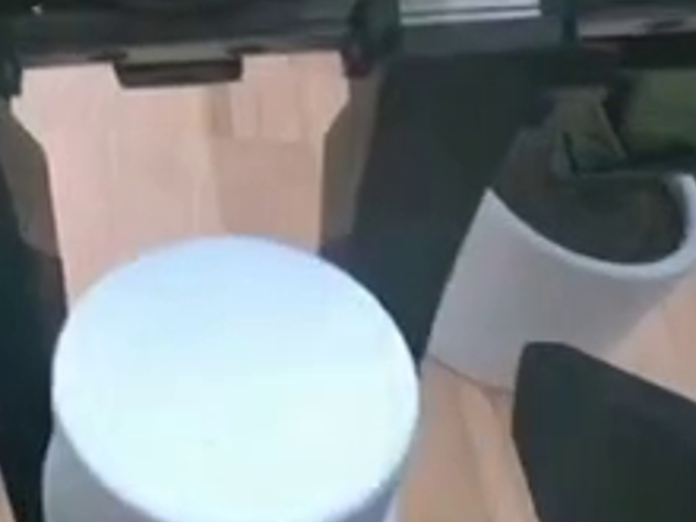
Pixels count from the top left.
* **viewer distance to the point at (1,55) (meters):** 0.14
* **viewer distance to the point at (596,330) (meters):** 0.39
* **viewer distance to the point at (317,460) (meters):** 0.09
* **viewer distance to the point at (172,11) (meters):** 0.14
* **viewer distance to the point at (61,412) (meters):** 0.09
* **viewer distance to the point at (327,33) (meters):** 0.15
